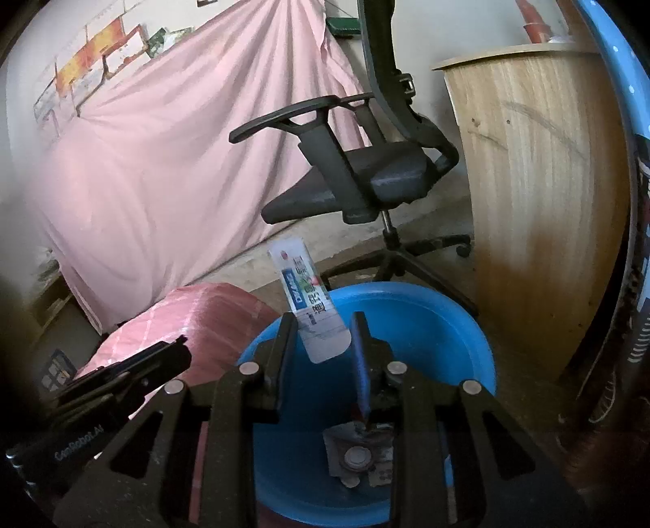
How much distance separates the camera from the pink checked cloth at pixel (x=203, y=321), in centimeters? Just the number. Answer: 29.9
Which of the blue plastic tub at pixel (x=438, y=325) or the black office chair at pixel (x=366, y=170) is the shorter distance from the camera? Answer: blue plastic tub
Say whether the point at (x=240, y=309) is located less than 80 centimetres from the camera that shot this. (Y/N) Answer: Y
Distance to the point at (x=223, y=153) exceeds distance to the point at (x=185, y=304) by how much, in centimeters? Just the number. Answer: 58.8
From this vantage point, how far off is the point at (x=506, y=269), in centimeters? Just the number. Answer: 46.3
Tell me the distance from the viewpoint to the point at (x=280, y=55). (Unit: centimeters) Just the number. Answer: 76.9
